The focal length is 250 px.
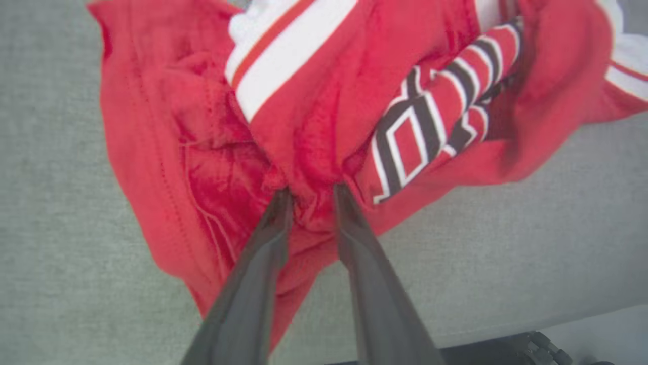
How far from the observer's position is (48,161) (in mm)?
106

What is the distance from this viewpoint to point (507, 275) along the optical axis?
0.493 ft

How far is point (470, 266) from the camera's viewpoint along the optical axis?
14.5cm

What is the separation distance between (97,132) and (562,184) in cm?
28.0

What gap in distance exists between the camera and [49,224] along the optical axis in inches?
4.10

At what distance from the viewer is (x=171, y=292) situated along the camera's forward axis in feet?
0.379

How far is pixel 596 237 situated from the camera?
0.550 feet

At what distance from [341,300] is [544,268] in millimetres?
139

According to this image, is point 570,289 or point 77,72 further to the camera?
point 570,289

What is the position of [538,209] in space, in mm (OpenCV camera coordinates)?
(144, 23, 159)

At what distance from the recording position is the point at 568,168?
6.66 inches

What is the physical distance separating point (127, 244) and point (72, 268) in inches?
1.02

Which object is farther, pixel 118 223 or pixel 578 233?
pixel 578 233

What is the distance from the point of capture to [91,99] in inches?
4.42

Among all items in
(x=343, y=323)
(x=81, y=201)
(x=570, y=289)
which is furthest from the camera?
(x=570, y=289)

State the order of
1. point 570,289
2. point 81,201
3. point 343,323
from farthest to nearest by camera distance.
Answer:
1. point 570,289
2. point 343,323
3. point 81,201

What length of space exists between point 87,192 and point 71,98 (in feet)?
0.149

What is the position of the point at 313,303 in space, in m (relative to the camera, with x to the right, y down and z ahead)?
(-0.005, 0.069, 0.132)

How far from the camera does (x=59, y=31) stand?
11.3 cm

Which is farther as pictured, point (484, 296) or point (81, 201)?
point (484, 296)

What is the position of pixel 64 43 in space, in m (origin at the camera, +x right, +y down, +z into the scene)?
(-0.125, -0.064, 0.112)

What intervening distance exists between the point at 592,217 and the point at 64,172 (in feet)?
1.053

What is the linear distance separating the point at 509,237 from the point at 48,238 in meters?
0.245
